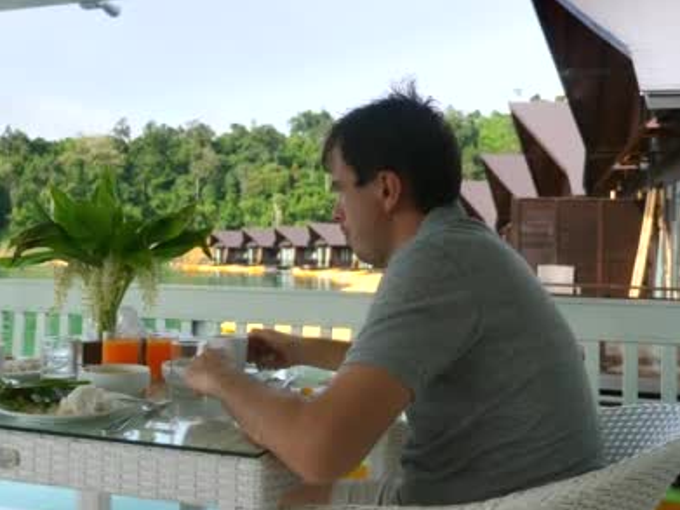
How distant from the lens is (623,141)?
10.0 metres

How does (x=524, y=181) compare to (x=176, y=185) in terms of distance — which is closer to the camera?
(x=176, y=185)

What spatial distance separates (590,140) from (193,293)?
771cm

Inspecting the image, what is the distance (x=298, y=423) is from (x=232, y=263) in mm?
5589

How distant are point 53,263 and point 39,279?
2.09m

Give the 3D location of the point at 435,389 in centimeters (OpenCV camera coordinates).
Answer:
(14, 20, 122)

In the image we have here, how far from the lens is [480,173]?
645 inches

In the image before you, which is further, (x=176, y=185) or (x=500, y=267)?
(x=176, y=185)

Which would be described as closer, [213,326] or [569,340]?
[569,340]

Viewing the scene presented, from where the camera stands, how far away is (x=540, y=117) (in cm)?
1345

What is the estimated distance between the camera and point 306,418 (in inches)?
43.0

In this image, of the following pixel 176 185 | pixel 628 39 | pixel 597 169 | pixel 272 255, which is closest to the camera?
pixel 628 39

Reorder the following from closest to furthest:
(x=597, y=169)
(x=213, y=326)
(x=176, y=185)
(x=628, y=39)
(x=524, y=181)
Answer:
(x=213, y=326)
(x=628, y=39)
(x=176, y=185)
(x=597, y=169)
(x=524, y=181)

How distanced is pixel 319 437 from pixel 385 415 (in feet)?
0.31

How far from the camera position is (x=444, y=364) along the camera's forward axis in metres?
1.14

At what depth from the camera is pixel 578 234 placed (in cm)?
945

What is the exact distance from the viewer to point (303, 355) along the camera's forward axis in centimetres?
182

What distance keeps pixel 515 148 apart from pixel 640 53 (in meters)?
12.3

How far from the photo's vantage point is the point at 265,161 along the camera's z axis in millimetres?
10875

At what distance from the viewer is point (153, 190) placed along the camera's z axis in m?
7.14

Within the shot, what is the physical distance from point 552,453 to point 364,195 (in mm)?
489

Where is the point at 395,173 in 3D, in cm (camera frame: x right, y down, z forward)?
(9, -13, 131)

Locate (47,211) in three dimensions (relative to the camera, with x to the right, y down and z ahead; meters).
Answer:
(-0.65, -0.10, 1.78)
